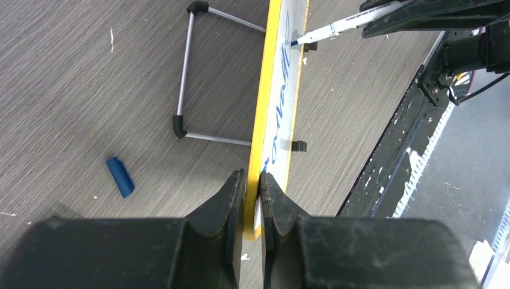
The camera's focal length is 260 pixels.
Operator: Would lining up on the marker seen at (356,21) mean heading right? Write 1 for yes and 0 for no.
Robot: 1
Operator: How far left/right must the TCP travel to sit in line with the thin metal rod seen at (239,21)?
Robot: 1.6 centimetres left.
Operator: Work out how far the gripper fingertips are from the thin yellow strip seen at (252,235).
Robot: About 3.4 centimetres.
Operator: What's the approach-axis offset to the marker seen at (356,21) from the fingertips?
Robot: About 10.8 centimetres.
Operator: How far forward, along the gripper's axis, is the thin metal rod seen at (239,21) from the tips of the jaws?
Robot: About 24.0 centimetres.
